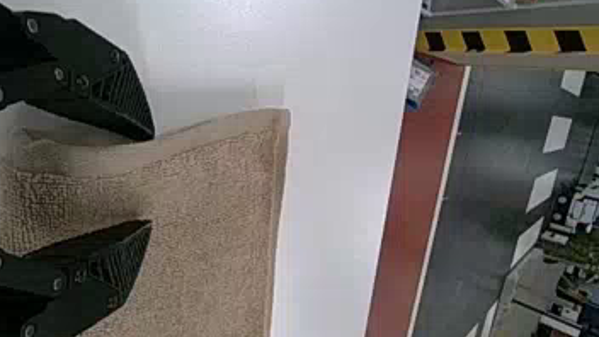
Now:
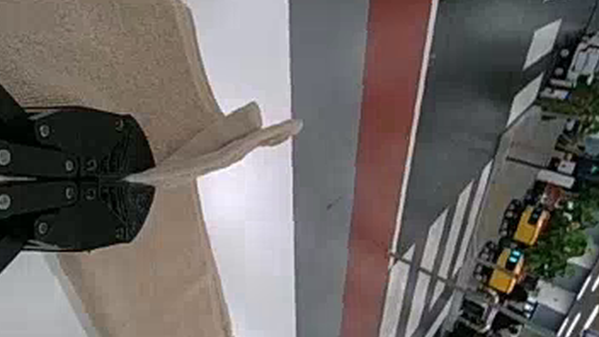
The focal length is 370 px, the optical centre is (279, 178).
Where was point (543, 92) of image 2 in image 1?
[544, 235]
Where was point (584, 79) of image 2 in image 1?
[583, 227]
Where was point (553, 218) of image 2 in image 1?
out of view
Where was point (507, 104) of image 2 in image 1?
[512, 245]
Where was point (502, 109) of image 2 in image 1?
[507, 250]
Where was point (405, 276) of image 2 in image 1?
out of view
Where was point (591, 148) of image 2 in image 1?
[596, 297]
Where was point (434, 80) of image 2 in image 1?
[446, 219]
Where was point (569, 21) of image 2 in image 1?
[563, 170]
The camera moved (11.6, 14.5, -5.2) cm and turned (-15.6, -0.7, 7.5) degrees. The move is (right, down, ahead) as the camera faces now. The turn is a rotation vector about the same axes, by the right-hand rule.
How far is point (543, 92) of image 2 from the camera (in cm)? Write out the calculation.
In image 1: (544, 235)
Lens distortion: small
With the camera's turn undone = (544, 235) rotated by (15.6, 0.7, -7.5) degrees = (552, 98)
Parallax in x = 552 - 543 = 9 px, too small to triangulate
Depth by eye ~ 725.5 cm
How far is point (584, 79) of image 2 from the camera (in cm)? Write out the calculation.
In image 1: (583, 227)
Lens distortion: small
With the camera's turn undone = (583, 227) rotated by (15.6, 0.7, -7.5) degrees = (593, 84)
Parallax in x = 593 - 584 = 9 px, too small to triangulate
Depth by eye ~ 726.0 cm
